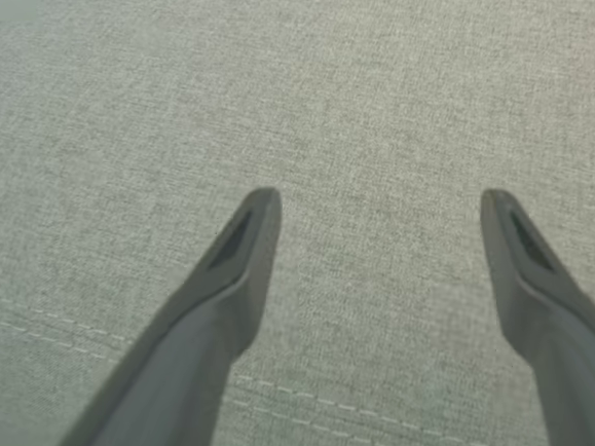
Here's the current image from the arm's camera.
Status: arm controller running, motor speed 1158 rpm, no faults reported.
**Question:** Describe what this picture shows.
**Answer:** Two dark grey gripper fingers reach in from the bottom of the view over a plain grey-green woven fabric surface with lines of stitching.

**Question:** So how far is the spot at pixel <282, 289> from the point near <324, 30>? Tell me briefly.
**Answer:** Around 4.6 inches.

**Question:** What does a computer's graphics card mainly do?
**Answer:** It processes and produces the images shown on the screen.

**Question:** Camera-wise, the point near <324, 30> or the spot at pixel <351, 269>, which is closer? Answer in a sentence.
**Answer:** Pretty sure it's the spot at pixel <351, 269>.

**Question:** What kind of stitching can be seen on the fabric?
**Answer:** Two roughly parallel lines of pale stitching run across the lower part of the fabric.

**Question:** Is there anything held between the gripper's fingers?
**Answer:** No, the fingers are apart with nothing held between them.

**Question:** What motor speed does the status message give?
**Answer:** 1158 rpm

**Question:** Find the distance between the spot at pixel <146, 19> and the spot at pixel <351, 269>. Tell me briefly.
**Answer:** Roughly 6.2 inches in a straight line.

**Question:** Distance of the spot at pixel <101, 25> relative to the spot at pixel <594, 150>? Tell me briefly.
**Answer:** Roughly 8.5 inches in a straight line.

